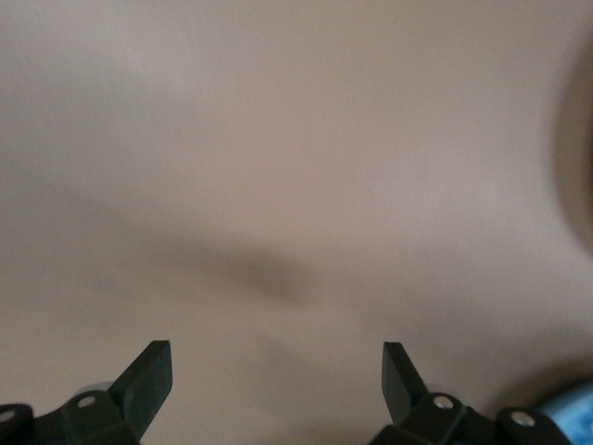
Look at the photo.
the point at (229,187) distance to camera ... 206 millimetres.
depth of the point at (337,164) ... 207 millimetres.
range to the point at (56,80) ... 193 millimetres.
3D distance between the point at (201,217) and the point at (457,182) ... 151 millimetres.
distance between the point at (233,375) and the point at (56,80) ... 197 millimetres.
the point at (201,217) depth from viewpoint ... 208 millimetres.
